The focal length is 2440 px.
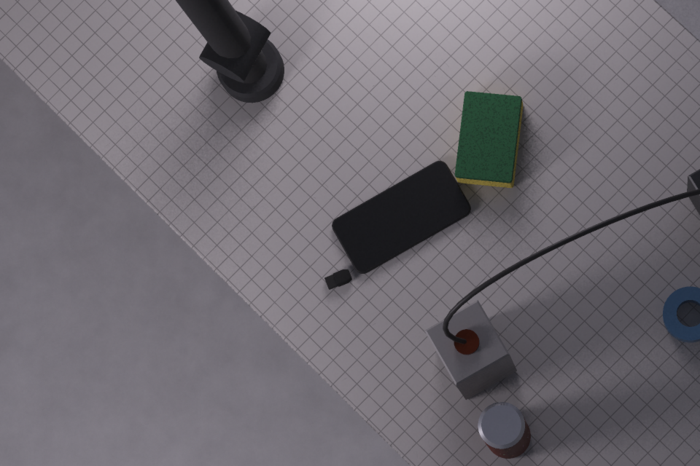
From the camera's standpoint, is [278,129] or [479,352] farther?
[278,129]

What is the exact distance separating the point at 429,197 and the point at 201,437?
0.994m

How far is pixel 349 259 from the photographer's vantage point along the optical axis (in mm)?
2921

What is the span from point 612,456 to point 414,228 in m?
0.360

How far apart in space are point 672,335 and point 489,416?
0.265 metres

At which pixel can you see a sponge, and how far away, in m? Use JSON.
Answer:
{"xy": [488, 139], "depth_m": 2.896}

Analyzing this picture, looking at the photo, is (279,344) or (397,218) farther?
(279,344)

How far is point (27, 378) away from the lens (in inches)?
151.14

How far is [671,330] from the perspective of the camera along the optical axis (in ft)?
9.335

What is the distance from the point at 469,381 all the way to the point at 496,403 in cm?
4.0

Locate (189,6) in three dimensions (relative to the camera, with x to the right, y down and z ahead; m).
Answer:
(-0.173, -0.244, 2.618)

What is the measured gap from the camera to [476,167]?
2.891 meters

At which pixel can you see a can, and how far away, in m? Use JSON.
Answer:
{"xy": [504, 429], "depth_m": 2.733}

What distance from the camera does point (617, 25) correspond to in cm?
293.8

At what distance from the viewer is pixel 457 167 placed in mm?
2894

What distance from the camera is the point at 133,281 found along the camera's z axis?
384.6 cm

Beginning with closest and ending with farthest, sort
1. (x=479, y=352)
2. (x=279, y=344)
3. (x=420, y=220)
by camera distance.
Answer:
(x=479, y=352)
(x=420, y=220)
(x=279, y=344)

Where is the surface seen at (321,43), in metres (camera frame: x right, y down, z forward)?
(-0.035, -0.232, 2.980)

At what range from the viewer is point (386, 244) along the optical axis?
2917 mm
